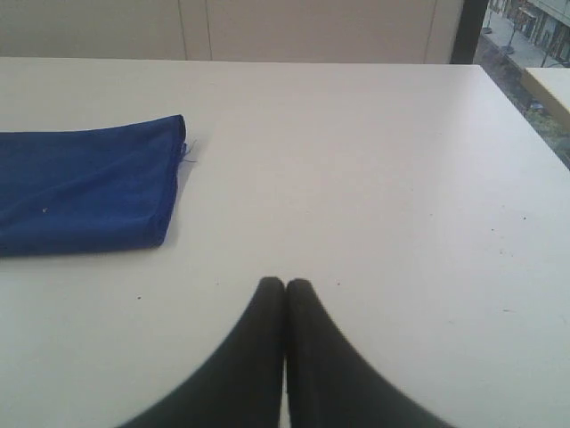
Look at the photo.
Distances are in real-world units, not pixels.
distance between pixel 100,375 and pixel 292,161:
273 millimeters
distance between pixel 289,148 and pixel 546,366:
310 millimeters
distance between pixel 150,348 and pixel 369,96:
439 millimeters
